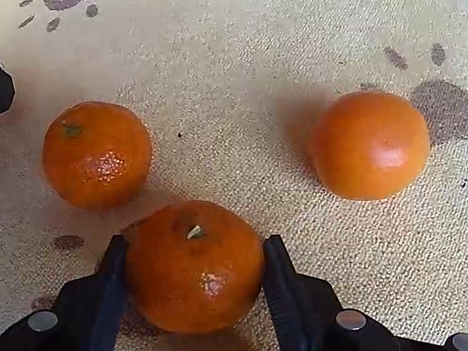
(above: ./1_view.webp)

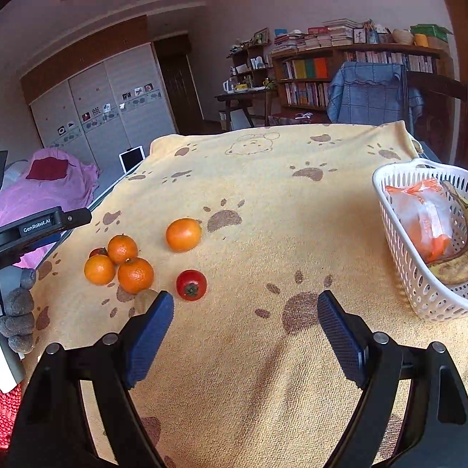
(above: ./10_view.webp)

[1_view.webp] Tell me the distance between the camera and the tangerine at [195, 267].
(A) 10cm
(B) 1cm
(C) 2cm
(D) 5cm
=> A
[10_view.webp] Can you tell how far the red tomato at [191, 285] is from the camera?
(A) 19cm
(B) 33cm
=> A
